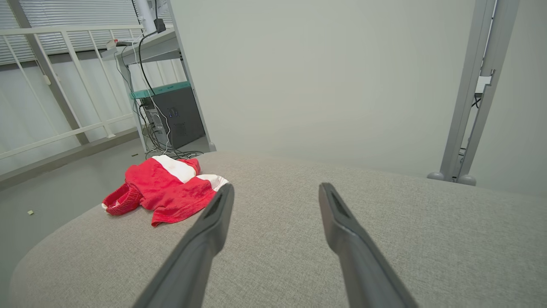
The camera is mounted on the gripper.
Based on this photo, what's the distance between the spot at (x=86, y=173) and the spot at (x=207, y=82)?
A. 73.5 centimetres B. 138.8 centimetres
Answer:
B
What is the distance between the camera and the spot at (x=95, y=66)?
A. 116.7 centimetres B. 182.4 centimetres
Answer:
B
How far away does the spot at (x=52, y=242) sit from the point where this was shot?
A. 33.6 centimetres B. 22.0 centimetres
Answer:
A
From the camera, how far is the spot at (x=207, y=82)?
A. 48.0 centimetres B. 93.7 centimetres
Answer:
B
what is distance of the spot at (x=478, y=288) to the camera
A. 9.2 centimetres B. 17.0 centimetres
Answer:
B
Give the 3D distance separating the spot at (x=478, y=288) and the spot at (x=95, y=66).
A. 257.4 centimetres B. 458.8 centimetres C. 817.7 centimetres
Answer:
A
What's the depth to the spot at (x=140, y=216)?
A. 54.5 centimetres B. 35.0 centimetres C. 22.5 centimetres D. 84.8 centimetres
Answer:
B
